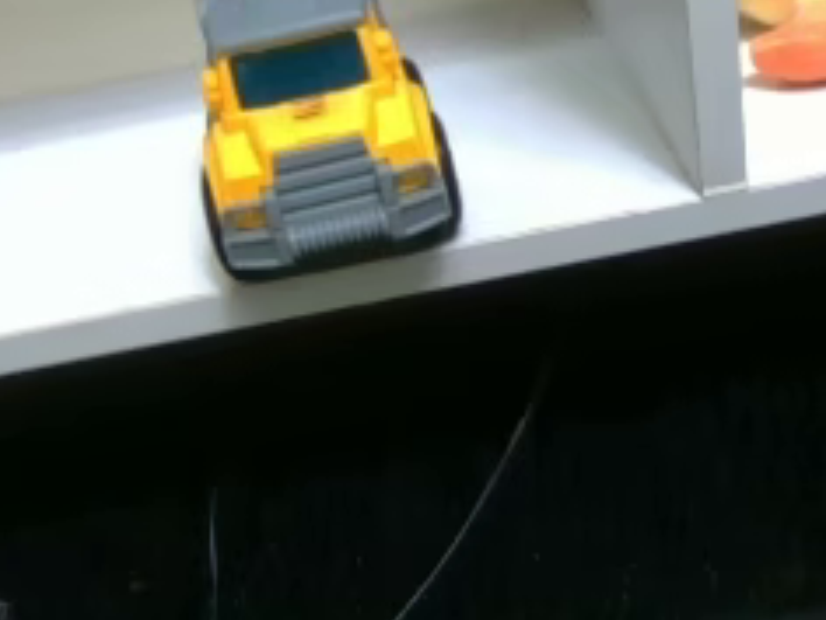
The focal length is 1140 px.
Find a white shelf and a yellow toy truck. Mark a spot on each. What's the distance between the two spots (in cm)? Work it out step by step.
White shelf: at (36, 278), depth ≈ 32.1 cm
Yellow toy truck: at (320, 103), depth ≈ 27.6 cm
Difference across the image ≈ 9.7 cm
Depth difference = 32.1 − 27.6 = 4.5 cm
Total distance = √(difference across the image² + depth difference²) = √(9.7² + 4.5²) = 10.7 cm
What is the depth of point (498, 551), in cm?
33.7
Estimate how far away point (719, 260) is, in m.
0.447
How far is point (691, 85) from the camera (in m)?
0.293
